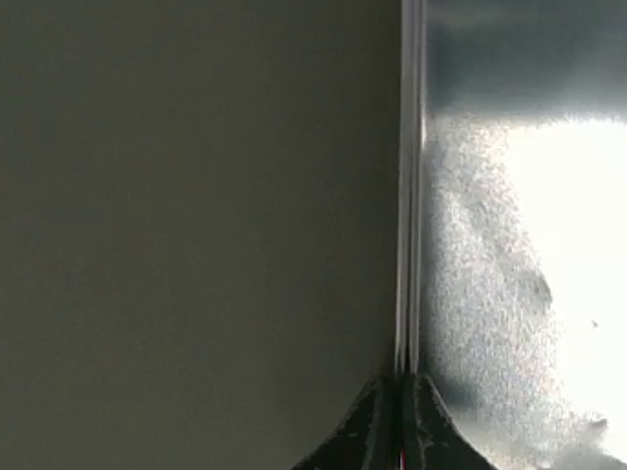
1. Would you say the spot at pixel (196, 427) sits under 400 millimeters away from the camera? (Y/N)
Y
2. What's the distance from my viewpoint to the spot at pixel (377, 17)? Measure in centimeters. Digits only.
13.5
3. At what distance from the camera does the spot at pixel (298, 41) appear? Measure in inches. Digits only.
5.4
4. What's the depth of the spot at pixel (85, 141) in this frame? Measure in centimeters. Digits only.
14.6
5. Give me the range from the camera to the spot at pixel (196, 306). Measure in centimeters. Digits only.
15.0
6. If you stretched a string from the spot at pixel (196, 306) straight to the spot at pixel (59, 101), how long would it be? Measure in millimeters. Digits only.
46
